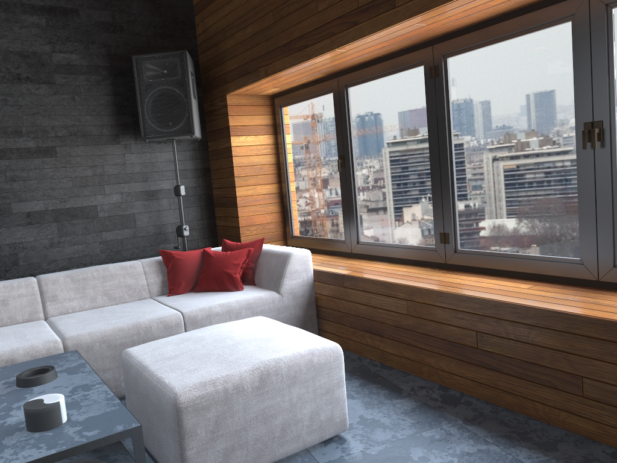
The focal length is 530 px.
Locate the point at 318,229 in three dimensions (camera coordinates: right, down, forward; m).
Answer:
(0.08, -0.01, 4.56)

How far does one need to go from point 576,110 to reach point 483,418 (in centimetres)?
154

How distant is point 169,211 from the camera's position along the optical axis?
4.90 metres

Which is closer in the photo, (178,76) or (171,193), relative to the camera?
(178,76)

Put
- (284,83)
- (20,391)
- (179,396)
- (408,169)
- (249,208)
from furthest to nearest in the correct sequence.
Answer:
1. (249,208)
2. (284,83)
3. (408,169)
4. (20,391)
5. (179,396)

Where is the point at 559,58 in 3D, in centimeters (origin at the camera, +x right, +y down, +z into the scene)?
(123, -85, 262)

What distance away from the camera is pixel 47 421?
5.83 ft

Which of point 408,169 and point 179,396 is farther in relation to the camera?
point 408,169

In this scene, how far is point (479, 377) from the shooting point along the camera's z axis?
2.69m

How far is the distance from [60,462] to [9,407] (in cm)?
29

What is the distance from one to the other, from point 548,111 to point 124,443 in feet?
8.72

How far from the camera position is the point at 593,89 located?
2.49 metres

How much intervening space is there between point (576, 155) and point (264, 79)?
2342mm

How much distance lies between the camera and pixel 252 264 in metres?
3.97

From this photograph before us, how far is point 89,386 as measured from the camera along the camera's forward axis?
216cm

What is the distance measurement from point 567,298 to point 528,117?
97 centimetres

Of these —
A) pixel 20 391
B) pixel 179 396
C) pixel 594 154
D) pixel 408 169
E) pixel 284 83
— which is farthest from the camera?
pixel 284 83

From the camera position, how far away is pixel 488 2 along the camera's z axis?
102 inches

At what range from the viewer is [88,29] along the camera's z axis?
4.46m

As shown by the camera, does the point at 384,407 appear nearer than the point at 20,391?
No

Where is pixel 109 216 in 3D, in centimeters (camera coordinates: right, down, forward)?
(-171, -12, 461)

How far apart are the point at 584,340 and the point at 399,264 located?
161 centimetres

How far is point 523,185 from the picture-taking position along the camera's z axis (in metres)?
2.87
